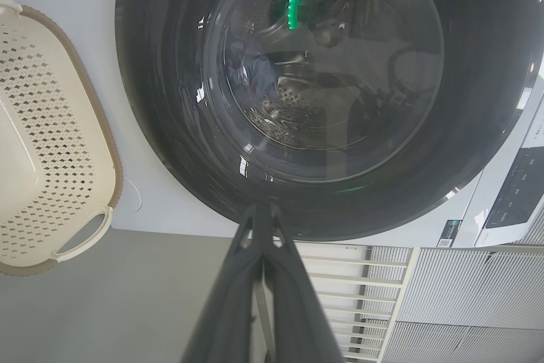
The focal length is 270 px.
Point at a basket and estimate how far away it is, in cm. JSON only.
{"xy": [19, 163], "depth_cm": 41.7}
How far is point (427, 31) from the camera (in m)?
0.290
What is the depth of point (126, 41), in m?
0.310
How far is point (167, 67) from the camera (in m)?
0.323
